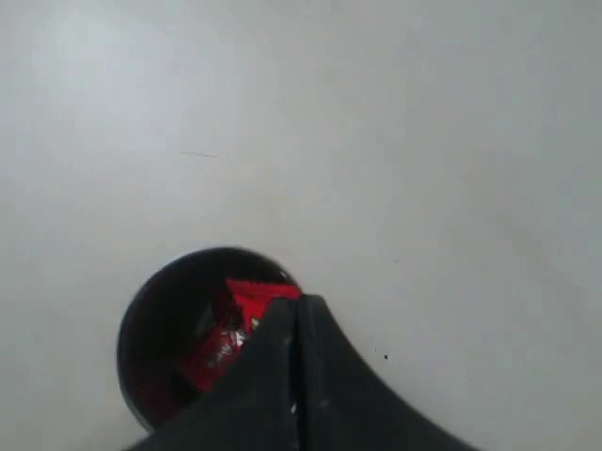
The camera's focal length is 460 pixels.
### So how far away from us is the point at (400, 130) in this picture? [m] A rough figure will do.
Roughly 0.26 metres from the viewpoint.

### Which is further into the scene, the point at (250, 32) or the point at (542, 393)?
That's the point at (250, 32).

### I'd like the distance from the camera to the point at (569, 261). [m] A rough figure will do.
Looks like 0.25 metres.

